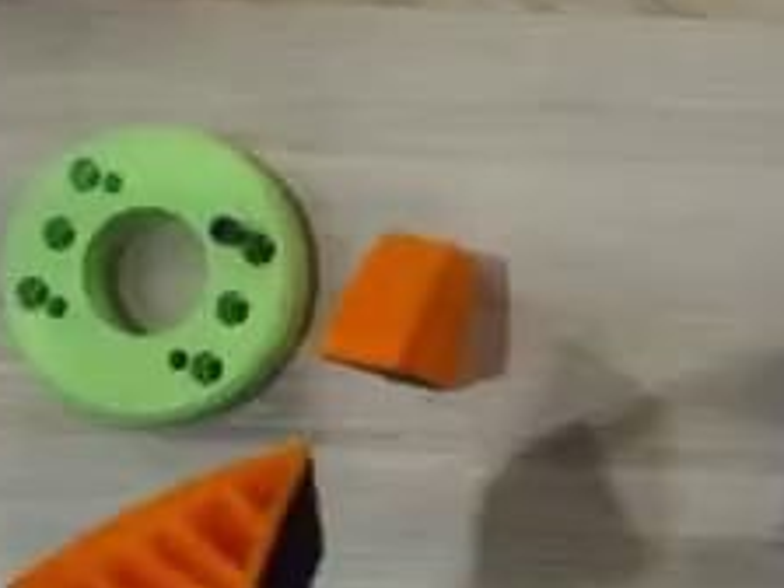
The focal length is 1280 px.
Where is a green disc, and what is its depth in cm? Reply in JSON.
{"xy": [141, 176], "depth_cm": 37.8}
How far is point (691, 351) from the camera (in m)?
0.386
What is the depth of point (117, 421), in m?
0.395
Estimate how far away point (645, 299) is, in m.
0.388
